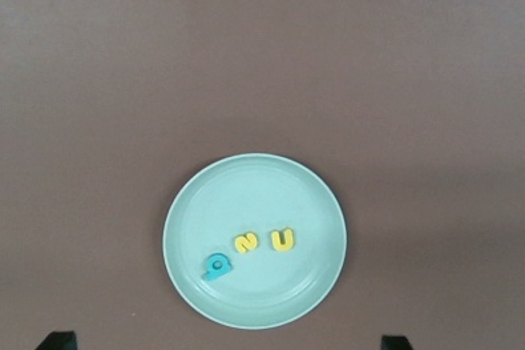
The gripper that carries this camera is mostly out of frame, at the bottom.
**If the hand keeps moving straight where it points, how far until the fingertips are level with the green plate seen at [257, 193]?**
15.8 inches.

